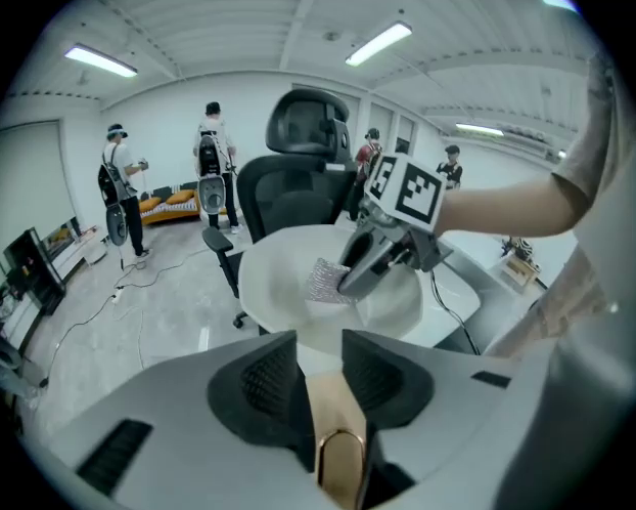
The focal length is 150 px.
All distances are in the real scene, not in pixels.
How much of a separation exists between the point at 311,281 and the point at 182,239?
2595 millimetres

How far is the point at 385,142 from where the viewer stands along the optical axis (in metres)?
3.241

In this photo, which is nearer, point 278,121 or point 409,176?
point 409,176

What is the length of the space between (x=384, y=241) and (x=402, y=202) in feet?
0.169

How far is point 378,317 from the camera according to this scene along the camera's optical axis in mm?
257

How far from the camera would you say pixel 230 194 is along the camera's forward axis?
6.099ft

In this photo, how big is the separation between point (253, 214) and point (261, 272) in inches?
7.44

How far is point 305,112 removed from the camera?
32.2 centimetres

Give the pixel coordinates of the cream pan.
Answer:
(281, 293)

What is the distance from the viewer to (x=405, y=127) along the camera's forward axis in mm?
3086

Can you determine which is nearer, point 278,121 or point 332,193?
point 278,121

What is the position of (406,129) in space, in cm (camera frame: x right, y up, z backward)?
(238.4, 341.3, -313.3)

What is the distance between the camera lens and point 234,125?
210.7 centimetres

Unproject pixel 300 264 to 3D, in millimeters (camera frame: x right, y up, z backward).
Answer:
(-41, -22, -346)

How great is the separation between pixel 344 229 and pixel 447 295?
360 millimetres

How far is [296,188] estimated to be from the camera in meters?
0.419

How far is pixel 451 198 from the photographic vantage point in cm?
15.8

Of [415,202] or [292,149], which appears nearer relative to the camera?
[415,202]
